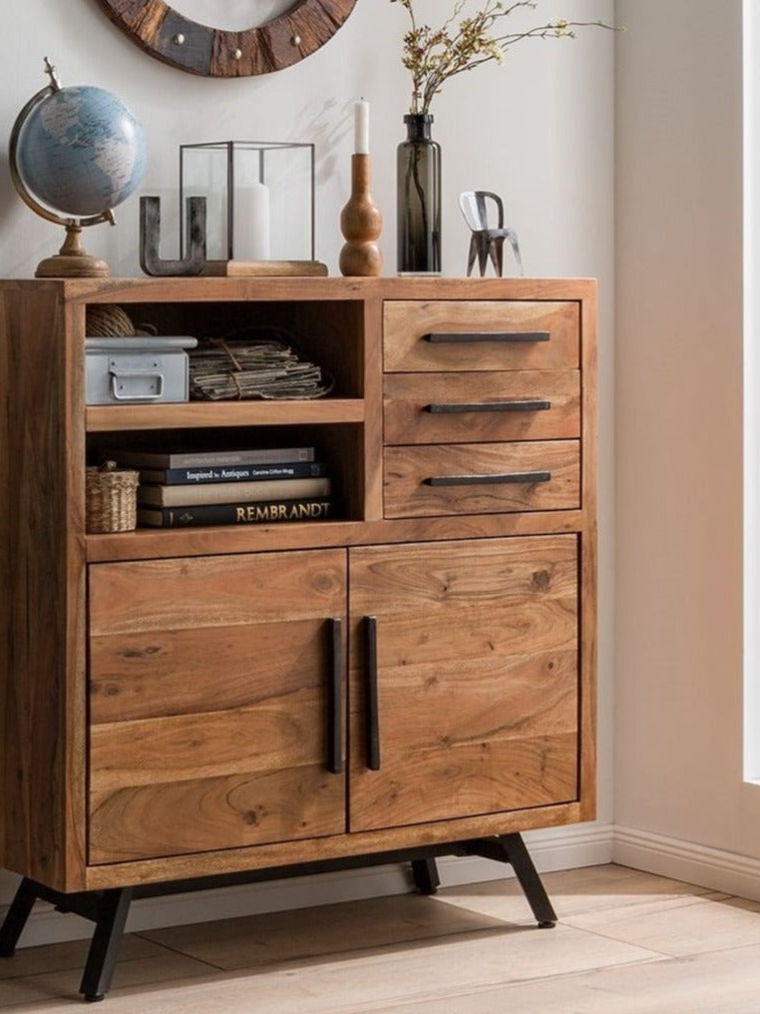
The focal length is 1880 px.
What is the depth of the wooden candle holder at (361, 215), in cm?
302.7
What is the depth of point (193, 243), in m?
2.961
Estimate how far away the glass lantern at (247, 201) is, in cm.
297.7
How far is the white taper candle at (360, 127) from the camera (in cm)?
303.3
